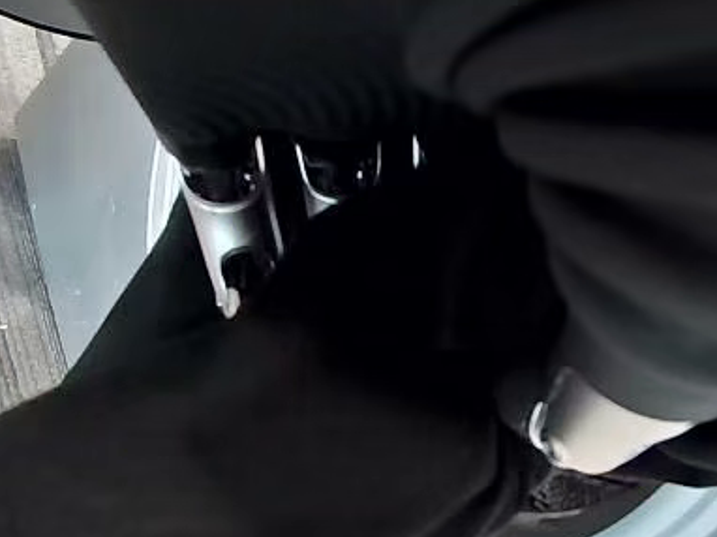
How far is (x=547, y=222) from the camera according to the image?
2.91 inches

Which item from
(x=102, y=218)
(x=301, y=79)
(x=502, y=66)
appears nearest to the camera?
(x=502, y=66)

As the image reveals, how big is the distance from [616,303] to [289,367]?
0.053 m

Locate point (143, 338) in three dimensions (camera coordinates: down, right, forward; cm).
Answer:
(1.4, -4.1, 11.5)

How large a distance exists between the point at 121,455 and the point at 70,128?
0.432 meters

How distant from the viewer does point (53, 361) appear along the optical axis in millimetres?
551

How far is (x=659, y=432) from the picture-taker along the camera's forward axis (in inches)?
3.36

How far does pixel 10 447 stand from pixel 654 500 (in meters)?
0.236

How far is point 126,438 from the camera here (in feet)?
0.308

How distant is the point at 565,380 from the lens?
0.089 meters

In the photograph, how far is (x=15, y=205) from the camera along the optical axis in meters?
0.566

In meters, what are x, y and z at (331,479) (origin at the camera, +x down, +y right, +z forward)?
(0.036, -0.005, 0.095)

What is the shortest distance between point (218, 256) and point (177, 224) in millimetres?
17

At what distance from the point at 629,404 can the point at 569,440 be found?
15 millimetres

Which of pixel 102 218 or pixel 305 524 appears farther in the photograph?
pixel 102 218

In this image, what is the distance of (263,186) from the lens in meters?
0.109

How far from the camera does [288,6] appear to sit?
7.4 centimetres

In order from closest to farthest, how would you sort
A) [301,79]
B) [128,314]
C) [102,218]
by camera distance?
[301,79], [128,314], [102,218]

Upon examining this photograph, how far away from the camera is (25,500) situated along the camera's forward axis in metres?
0.093

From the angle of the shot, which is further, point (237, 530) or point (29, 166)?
point (29, 166)

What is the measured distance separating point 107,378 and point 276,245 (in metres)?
0.038

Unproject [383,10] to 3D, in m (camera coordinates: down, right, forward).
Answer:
(-0.028, 0.003, 0.071)

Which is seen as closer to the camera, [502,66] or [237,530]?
[502,66]
